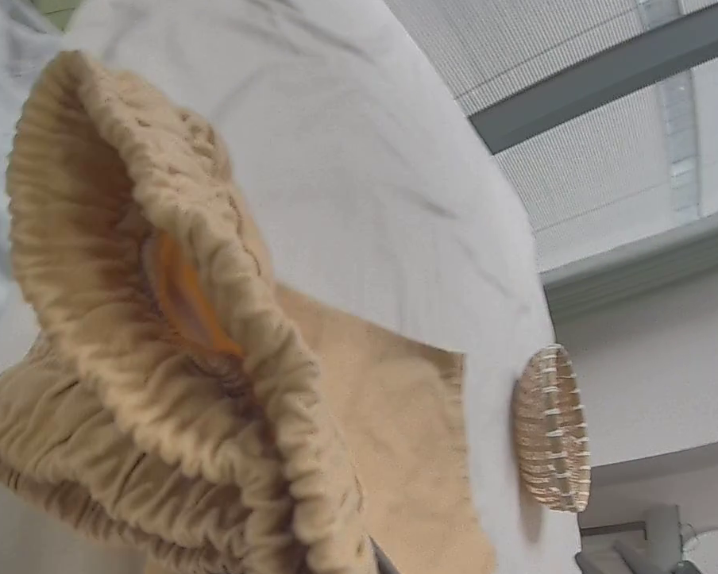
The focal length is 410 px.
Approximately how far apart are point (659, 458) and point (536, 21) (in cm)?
184.4

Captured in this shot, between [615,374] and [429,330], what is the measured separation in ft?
5.976

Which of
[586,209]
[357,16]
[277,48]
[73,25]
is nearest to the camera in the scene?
[73,25]

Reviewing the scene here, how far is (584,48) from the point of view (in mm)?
1181

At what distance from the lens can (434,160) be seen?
676 millimetres

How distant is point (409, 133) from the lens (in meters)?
0.607

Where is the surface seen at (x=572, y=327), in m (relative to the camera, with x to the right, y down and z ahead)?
(1.088, 0.191, 2.000)

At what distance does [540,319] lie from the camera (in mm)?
1113

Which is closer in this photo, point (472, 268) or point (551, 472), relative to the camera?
point (551, 472)

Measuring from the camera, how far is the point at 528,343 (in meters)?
0.866

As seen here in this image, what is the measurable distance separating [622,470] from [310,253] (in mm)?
2188

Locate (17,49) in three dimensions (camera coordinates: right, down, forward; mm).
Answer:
(-155, -117, 138)

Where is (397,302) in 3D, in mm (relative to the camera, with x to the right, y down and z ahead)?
(38, 14, 403)

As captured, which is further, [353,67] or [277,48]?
[353,67]

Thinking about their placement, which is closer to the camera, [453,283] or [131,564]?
[131,564]

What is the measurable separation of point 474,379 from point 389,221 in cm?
23.4

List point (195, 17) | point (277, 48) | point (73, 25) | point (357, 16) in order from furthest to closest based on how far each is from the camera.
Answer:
point (357, 16) > point (277, 48) > point (195, 17) > point (73, 25)

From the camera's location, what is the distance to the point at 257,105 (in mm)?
314

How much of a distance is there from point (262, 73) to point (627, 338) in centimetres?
207.9

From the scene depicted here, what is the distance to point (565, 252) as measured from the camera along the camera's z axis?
184.9cm

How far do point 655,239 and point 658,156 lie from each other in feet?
1.286

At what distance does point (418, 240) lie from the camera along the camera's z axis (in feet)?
1.621

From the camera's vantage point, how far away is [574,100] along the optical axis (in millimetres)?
1211
